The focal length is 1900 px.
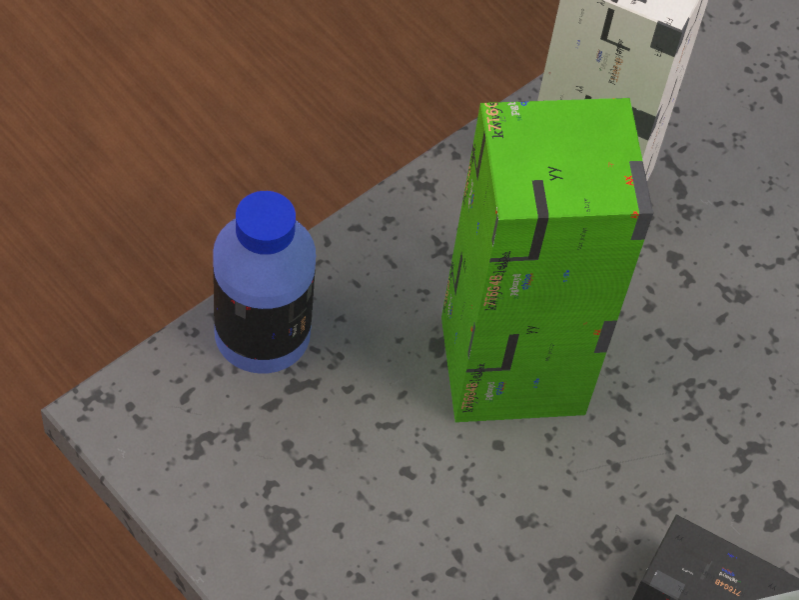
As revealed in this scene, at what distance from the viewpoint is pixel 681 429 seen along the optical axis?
3.401 feet

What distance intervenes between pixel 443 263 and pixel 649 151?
13.2 cm

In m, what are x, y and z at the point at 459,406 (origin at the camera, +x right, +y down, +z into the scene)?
(0.032, 0.057, 1.012)

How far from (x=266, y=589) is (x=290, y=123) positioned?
1036mm

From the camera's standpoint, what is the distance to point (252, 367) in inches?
40.55

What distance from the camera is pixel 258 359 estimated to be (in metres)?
1.022

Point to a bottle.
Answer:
[264, 285]

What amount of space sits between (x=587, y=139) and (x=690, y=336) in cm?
21.8

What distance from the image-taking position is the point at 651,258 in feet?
3.588

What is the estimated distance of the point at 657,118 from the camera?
39.78 inches

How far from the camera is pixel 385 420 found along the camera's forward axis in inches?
40.38

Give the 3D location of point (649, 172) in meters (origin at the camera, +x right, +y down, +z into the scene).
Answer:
(0.146, -0.074, 1.111)

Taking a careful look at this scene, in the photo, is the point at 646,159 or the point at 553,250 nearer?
the point at 553,250

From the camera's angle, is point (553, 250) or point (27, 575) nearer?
point (553, 250)

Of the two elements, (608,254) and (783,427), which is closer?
(608,254)

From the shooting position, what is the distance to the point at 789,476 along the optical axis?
1.026m

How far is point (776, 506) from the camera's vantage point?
1016 mm

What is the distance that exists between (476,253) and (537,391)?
113 mm
